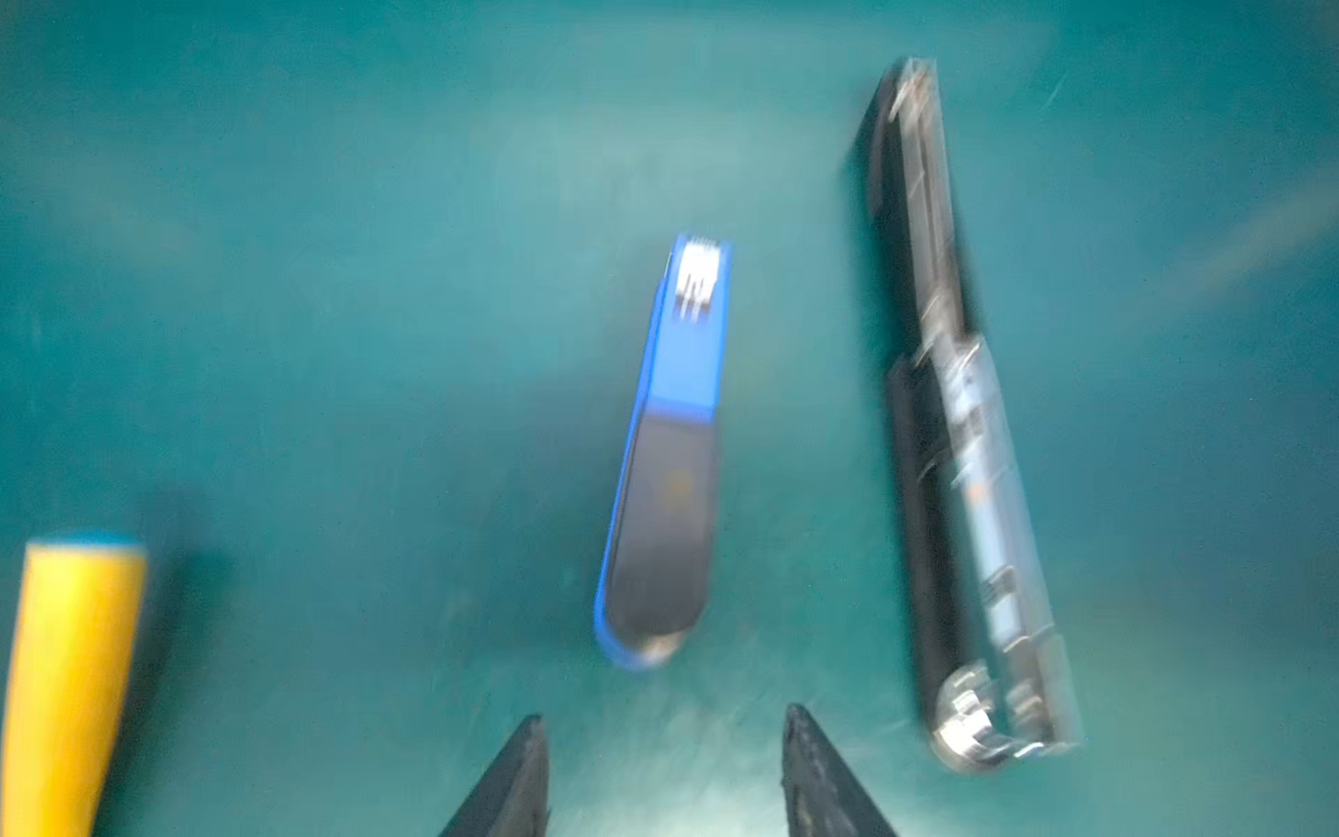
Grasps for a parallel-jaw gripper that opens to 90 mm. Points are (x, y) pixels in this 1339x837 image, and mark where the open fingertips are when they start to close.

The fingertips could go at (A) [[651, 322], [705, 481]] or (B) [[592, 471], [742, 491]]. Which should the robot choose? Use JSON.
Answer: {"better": "B", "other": "too_narrow"}

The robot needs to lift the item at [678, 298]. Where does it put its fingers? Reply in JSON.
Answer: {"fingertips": [[605, 427], [736, 447]]}

